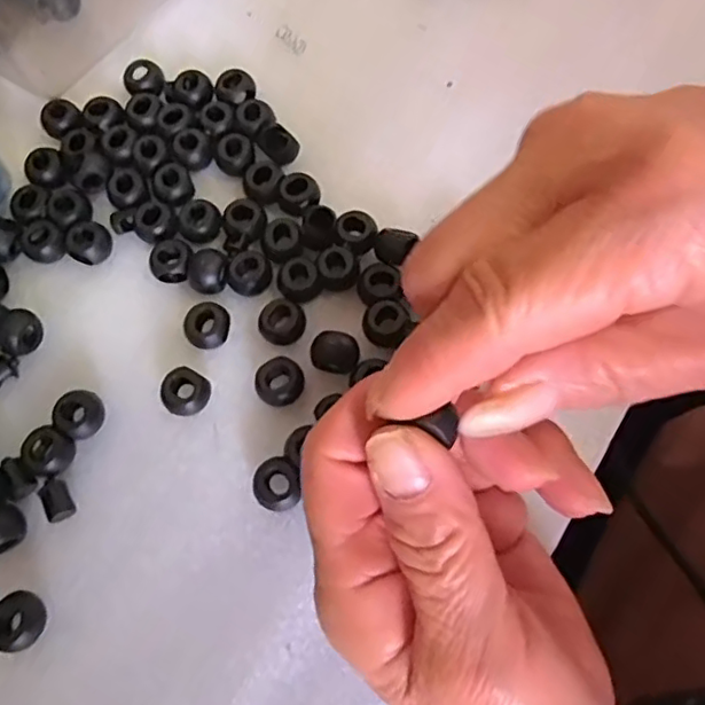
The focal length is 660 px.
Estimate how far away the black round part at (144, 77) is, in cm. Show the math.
Endpoints: (123, 77), (164, 77)
Actual size ≈ 2.1 cm
Apparent size = 164 − 123 = 41 px
Depth = focal length × actual size / apparent size = 660 × 2.1 / 41 = 33.8 cm
